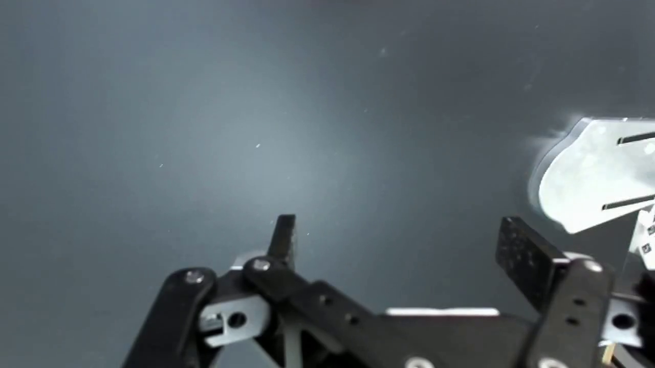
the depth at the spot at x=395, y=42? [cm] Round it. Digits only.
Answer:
46
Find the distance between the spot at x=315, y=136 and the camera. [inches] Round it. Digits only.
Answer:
19
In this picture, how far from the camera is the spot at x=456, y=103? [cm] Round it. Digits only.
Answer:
51
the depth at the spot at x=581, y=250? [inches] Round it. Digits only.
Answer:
26
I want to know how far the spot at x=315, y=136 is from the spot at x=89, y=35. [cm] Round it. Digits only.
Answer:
27
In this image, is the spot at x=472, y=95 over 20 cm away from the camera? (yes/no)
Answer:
yes
